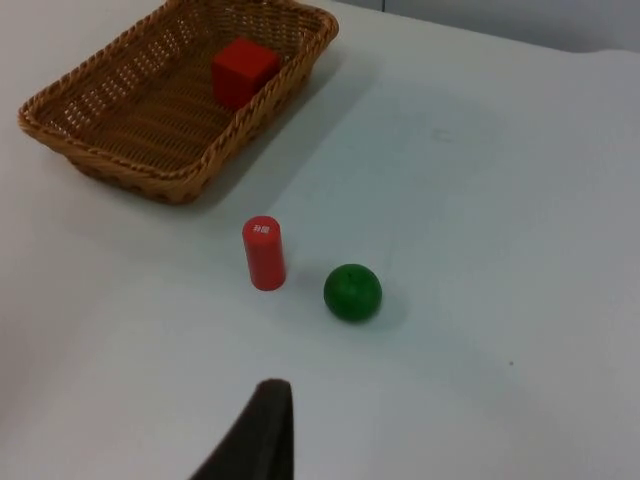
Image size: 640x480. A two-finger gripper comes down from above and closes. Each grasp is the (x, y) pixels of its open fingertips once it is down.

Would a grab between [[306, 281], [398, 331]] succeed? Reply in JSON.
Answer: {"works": true}

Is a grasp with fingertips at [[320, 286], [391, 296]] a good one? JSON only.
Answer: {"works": true}

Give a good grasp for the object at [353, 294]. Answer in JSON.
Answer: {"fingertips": [[310, 303], [395, 303]]}

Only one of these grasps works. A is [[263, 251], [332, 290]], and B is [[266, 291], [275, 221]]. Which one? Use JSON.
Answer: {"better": "B", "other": "finger_hits_object"}

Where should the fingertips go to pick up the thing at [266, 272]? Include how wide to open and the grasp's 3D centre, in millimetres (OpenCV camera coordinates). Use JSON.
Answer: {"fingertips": [[233, 259], [296, 249]], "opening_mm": 49, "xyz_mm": [-42, -2, 468]}

